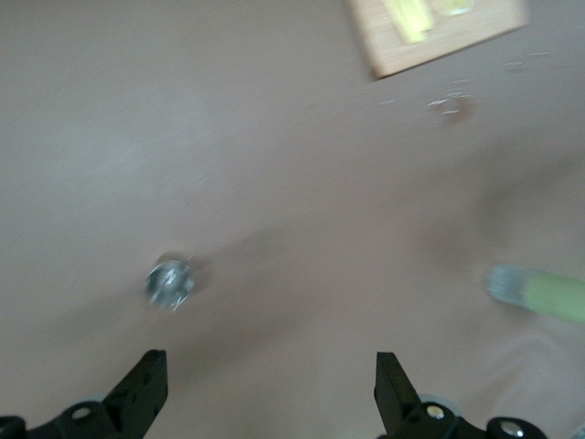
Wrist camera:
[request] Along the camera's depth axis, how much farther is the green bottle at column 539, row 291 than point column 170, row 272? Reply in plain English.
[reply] From the viewpoint, the green bottle at column 539, row 291 is farther than point column 170, row 272 by approximately 9.5 cm.
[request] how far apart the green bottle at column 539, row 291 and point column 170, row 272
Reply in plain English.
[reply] The distance of the green bottle at column 539, row 291 from point column 170, row 272 is about 59.1 cm.
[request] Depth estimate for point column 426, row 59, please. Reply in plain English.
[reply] From the viewpoint of this photo, point column 426, row 59 is 58.2 cm away.
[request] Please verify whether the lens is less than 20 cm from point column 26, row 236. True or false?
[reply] false
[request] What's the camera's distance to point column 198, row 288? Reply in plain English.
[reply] The image puts point column 198, row 288 at a depth of 51.0 cm.
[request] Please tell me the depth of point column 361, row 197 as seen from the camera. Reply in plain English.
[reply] The camera sees point column 361, row 197 at a depth of 58.2 cm.
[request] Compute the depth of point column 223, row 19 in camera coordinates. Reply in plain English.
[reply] The distance between the camera and point column 223, row 19 comes out to 49.2 cm.
